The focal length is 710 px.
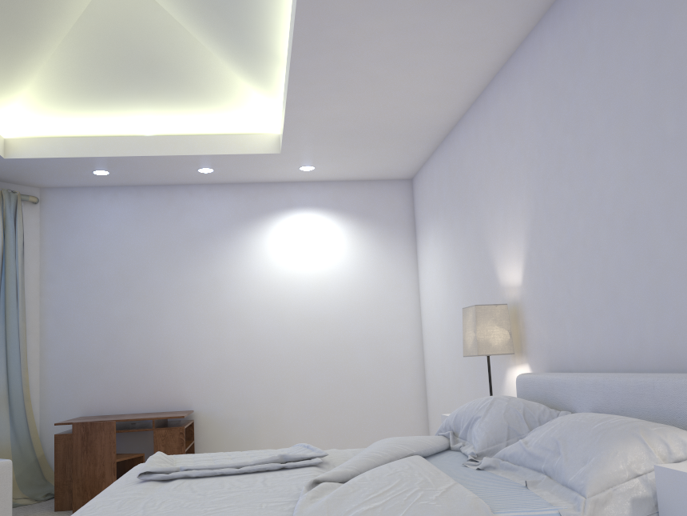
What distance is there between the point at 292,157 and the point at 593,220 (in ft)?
9.57

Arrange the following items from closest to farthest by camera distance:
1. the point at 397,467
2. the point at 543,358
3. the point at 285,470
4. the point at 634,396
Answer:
the point at 397,467 < the point at 634,396 < the point at 285,470 < the point at 543,358

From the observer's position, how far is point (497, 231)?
13.6ft

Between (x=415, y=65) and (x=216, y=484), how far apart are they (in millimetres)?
2531

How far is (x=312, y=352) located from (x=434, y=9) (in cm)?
335

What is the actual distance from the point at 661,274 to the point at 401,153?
320 centimetres

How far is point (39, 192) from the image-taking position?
589 centimetres

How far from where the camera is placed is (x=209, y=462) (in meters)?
2.74

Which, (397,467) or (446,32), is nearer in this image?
(397,467)

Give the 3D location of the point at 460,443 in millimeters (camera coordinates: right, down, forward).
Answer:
(508, 805, 3062)

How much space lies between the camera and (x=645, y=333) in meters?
2.61

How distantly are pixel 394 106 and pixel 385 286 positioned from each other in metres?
2.01

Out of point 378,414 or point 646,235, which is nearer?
point 646,235

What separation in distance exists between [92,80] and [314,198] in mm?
2059

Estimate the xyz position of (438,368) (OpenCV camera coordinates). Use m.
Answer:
(0.75, 0.87, 5.57)

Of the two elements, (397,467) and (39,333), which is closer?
(397,467)

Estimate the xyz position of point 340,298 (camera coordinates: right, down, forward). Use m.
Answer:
(-0.02, 0.35, 6.05)

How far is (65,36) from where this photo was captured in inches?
184

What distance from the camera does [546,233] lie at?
347 centimetres

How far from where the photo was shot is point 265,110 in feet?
17.5

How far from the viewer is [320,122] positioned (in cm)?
471

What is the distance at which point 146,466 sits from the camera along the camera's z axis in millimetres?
2503

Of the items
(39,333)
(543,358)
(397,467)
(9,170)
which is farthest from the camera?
(39,333)
